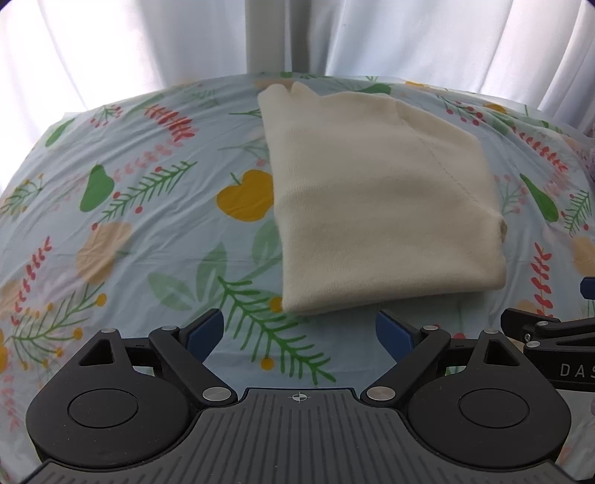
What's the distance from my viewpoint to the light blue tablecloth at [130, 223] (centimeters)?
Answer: Somewhere near 25.9 centimeters.
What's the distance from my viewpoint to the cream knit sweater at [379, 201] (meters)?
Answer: Close to 0.212 meters.
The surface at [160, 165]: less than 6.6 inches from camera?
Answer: No
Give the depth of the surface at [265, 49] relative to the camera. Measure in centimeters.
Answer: 37.6 centimeters from the camera.
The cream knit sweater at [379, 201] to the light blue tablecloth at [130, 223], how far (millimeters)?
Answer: I'd say 248 millimeters.
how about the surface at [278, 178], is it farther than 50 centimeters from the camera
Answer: No
